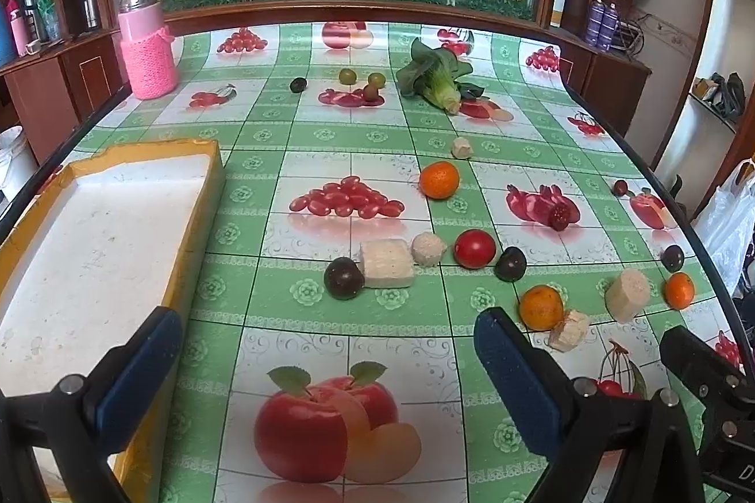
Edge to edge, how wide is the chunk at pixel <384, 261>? That'd be about 3.3 cm.
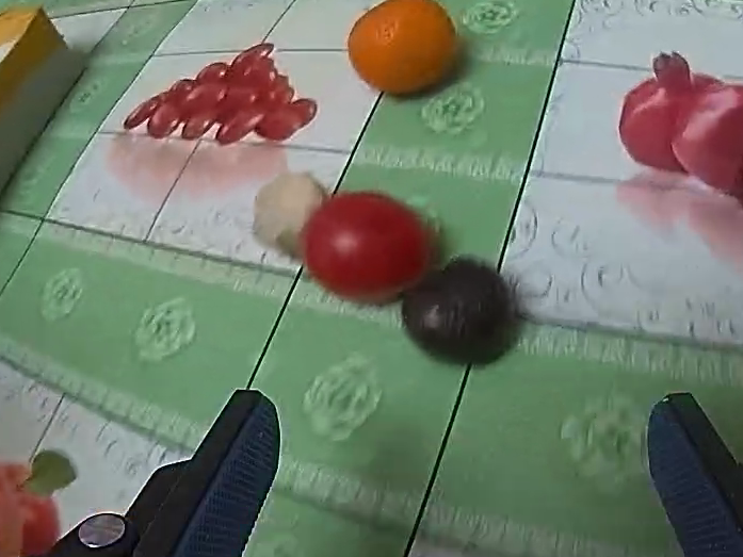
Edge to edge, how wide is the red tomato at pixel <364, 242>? That'd be about 3.3 cm.
